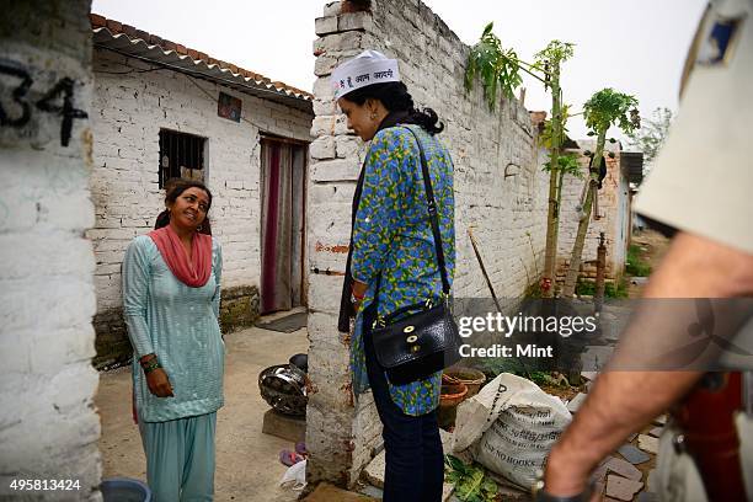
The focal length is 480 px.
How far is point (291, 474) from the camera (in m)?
3.08
